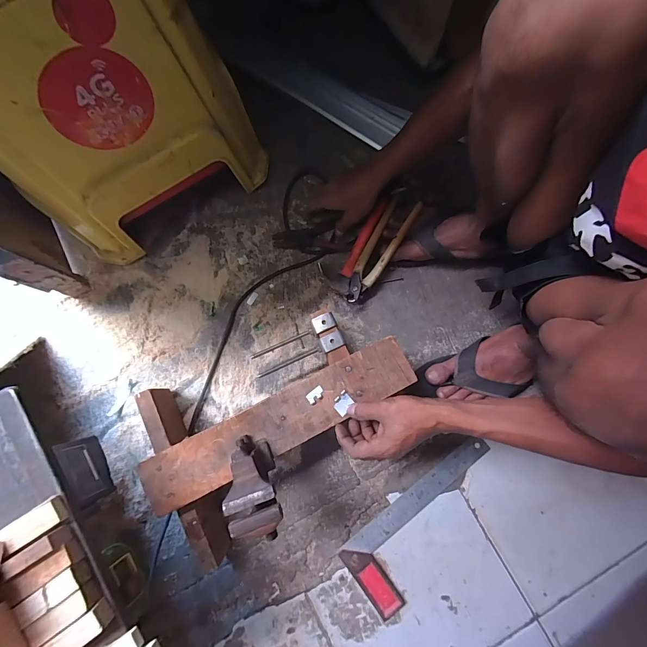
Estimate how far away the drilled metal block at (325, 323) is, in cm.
53.5
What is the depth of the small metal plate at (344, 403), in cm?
48.4
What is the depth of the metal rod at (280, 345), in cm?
54.9
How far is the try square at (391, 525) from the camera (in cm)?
54.6
